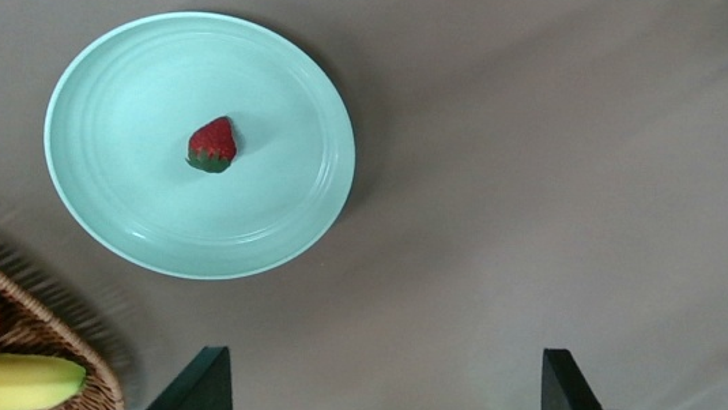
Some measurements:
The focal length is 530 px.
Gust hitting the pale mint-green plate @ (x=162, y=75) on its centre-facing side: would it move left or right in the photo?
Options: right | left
left

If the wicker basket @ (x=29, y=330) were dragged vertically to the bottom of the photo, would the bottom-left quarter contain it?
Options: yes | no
yes

